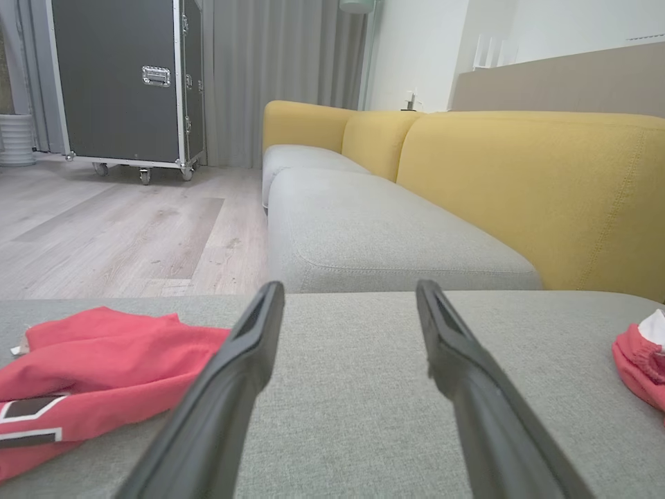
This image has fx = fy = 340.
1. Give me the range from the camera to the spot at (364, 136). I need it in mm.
2145
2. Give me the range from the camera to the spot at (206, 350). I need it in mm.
240
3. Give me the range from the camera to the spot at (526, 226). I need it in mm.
828
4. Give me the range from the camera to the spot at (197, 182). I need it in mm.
2578
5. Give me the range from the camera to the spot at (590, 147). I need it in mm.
691
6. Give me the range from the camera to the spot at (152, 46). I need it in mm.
2087
